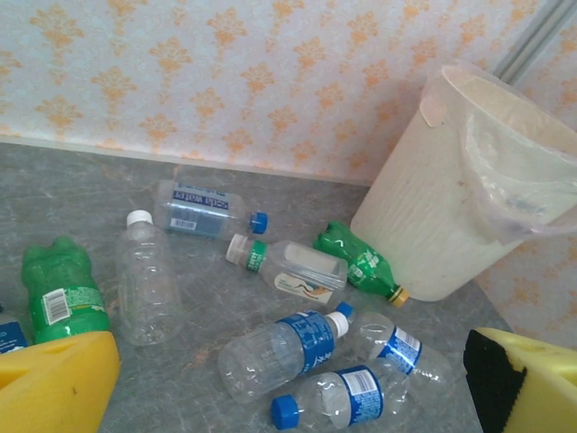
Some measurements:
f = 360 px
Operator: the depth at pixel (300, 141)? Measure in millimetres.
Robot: 709 mm.
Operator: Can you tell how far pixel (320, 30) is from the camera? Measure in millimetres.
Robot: 563 mm.
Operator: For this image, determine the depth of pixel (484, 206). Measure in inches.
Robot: 16.8 in.
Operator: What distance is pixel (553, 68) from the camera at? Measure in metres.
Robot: 0.657 m.
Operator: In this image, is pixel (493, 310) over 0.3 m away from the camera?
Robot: Yes.
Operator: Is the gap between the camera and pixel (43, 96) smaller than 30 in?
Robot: Yes.
